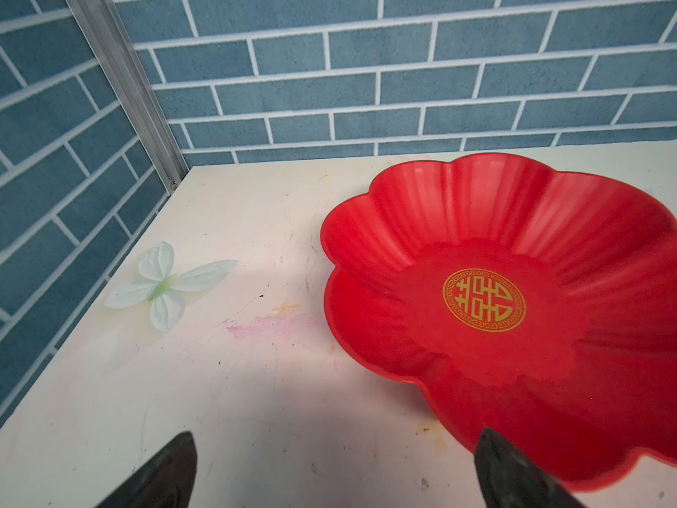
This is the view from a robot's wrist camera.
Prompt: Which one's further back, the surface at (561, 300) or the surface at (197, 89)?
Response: the surface at (197, 89)

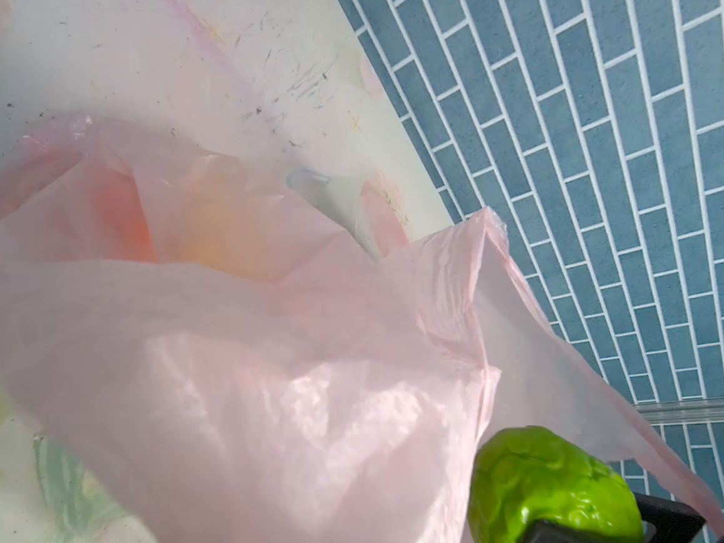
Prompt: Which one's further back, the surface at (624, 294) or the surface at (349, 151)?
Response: the surface at (624, 294)

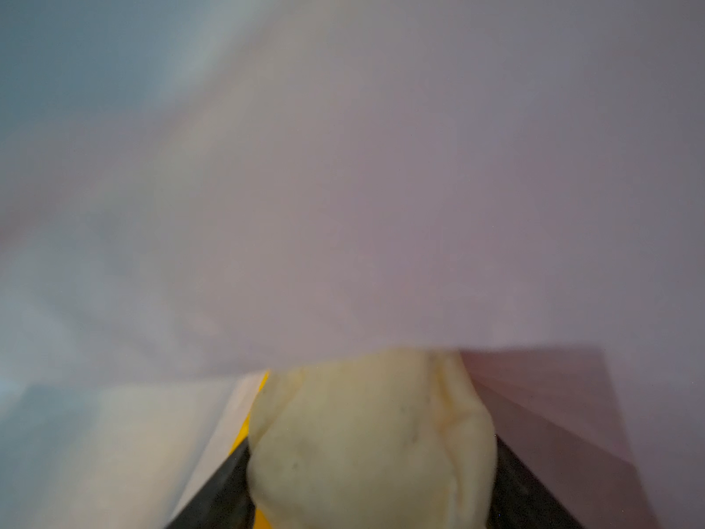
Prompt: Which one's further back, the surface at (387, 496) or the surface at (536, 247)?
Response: the surface at (536, 247)

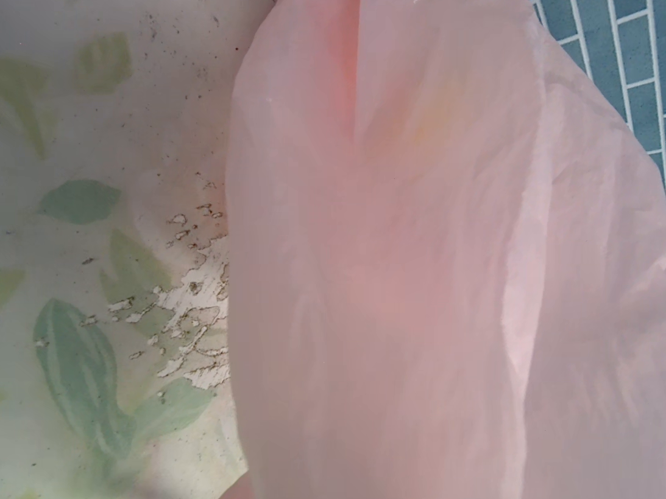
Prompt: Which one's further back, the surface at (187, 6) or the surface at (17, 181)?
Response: the surface at (187, 6)

